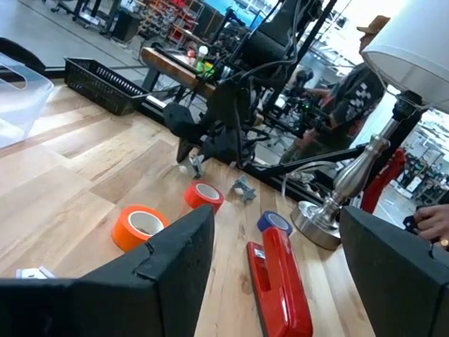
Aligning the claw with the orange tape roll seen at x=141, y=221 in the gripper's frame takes 5.6 inches to the left and 5.0 inches down.
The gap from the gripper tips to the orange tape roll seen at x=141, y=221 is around 11.6 inches.
